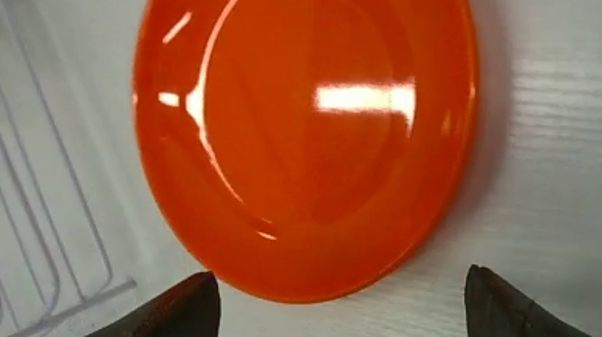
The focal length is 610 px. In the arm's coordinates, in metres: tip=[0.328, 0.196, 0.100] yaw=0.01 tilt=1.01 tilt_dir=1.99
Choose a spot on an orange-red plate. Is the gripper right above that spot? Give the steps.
Orange-red plate: at (307, 64)
Spot straight below the gripper: (457, 262)
Offset right in the picture ≈ -0.054 m
Offset up in the picture ≈ 0.074 m
Picture right, in the arm's axes = (cos(yaw), sin(yaw)) = (cos(0.01), sin(0.01)) = (1.000, 0.010)
Picture up, in the arm's axes = (-sin(yaw), cos(yaw)) = (-0.010, 1.000)
Move = offset right * picture right + offset up * picture up = -0.054 * (1.000, 0.010) + 0.074 * (-0.010, 1.000) = (-0.055, 0.073) m
Goal = tip + move = (0.328, 0.196) + (-0.055, 0.073) = (0.273, 0.269) m
Distance to move = sqrt((-0.055)^2 + 0.073^2) = 0.091 m
Lined up (within 0.02 m)? 0.091 >= 0.02, so no
